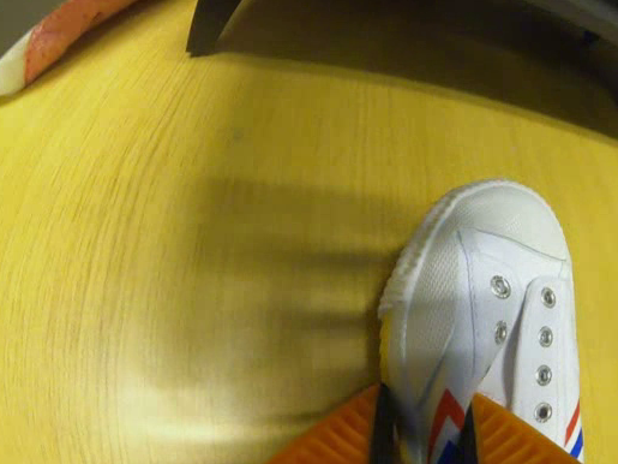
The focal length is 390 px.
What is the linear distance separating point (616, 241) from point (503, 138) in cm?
13.2

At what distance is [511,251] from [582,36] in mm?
534

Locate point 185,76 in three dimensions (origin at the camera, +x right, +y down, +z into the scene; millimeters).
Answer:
(-100, -126, 255)

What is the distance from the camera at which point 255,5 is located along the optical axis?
1.006ft

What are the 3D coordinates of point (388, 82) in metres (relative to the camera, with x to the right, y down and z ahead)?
(0.055, -0.131, 0.272)

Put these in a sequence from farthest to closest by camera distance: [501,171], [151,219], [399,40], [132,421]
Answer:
1. [399,40]
2. [501,171]
3. [151,219]
4. [132,421]

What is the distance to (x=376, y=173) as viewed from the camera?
0.23m

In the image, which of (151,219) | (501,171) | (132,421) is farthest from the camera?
(501,171)

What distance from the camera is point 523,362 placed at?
127 mm

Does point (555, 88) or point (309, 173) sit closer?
point (309, 173)

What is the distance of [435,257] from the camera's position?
14.2 cm

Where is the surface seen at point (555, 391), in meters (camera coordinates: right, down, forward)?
(0.098, 0.078, 0.123)

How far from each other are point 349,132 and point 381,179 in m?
0.04

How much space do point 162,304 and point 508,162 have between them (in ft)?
0.82

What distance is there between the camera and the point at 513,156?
253mm

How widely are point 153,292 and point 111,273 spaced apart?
2.9 cm

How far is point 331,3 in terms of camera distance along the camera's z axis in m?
0.32

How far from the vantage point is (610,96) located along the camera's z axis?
1.078ft

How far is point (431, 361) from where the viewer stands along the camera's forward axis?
4.87 inches

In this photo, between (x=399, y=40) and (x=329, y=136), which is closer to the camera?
(x=329, y=136)

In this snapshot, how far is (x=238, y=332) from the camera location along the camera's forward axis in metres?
0.18

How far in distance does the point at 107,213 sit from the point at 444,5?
1.359ft

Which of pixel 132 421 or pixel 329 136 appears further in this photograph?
pixel 329 136
